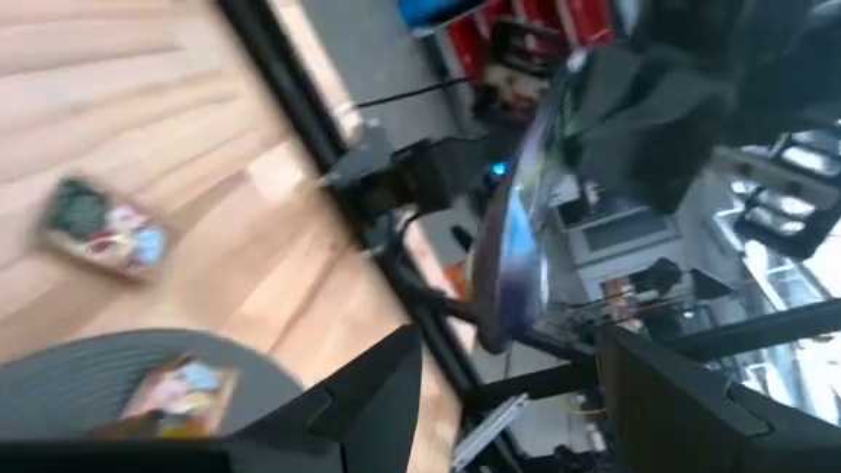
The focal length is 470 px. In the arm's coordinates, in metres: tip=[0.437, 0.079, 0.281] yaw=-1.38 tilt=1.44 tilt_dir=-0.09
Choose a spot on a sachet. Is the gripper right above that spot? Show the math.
Sachet: pixel (508, 249)
Spot straight below the gripper: left of the picture
Offset right in the picture ~ -0.007 m (measured in the arm's xy plane; from this camera angle, the point appears right of the landing spot)
Offset up in the picture ~ 0.029 m
Picture right, in the arm's axes = (cos(yaw), sin(yaw)) = (cos(-1.38), sin(-1.38)) = (0.190, -0.982)
Picture up, in the arm's axes = (-sin(yaw), cos(yaw)) = (0.982, 0.190)
Move = offset right * picture right + offset up * picture up = -0.007 * (0.190, -0.982) + 0.029 * (0.982, 0.190) = (0.027, 0.012) m
New position = tip + move = (0.437, 0.079) + (0.027, 0.012) = (0.464, 0.091) m
Length of the move = sqrt(0.027**2 + 0.012**2) = 0.030 m
Lined up (within 0.02 m)? 0.030 >= 0.02, so no
